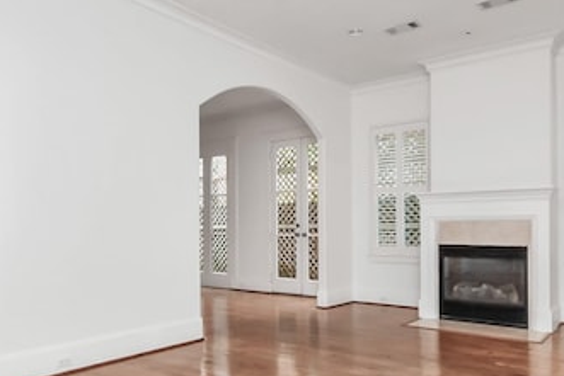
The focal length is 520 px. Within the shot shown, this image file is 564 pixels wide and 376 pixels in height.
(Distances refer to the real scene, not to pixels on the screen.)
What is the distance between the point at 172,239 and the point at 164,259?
0.68 ft

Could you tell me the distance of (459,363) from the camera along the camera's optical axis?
4.02 metres

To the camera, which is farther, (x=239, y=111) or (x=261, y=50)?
(x=239, y=111)

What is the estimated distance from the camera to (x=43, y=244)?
3.61 m

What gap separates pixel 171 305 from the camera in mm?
4520

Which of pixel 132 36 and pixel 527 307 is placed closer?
pixel 132 36

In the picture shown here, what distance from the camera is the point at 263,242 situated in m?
8.38

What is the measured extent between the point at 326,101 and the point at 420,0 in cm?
236

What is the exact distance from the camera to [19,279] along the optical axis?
346 centimetres

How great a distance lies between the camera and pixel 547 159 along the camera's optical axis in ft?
18.0

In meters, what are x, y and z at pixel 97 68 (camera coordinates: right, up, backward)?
(-1.44, 0.92, -4.05)

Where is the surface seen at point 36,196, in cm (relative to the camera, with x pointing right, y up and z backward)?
(-172, -6, -359)

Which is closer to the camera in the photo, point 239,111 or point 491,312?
point 491,312

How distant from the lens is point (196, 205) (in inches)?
190

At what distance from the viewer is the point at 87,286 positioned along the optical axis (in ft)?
12.7

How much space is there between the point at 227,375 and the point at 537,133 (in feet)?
13.4

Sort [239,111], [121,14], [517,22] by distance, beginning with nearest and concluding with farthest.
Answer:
1. [121,14]
2. [517,22]
3. [239,111]

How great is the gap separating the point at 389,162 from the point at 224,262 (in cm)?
349

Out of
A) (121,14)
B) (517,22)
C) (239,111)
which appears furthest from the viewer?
(239,111)

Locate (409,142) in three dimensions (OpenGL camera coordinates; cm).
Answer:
(166, 59, -688)

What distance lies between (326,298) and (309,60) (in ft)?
9.82

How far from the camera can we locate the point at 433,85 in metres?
6.26

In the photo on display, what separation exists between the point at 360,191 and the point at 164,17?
3751mm
